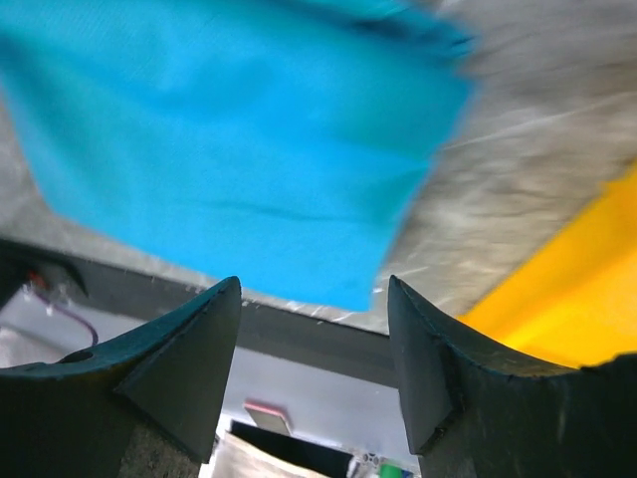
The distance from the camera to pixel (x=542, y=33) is 15.2 cm.
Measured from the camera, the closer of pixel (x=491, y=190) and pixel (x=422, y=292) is pixel (x=491, y=190).
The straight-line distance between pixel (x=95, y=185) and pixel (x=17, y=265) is 32.4 cm.
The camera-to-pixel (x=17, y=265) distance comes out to 44.9 cm.
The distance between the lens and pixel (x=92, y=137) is 20.6 cm.
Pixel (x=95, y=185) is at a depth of 22.4 cm.
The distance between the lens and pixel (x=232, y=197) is 21.4 cm.
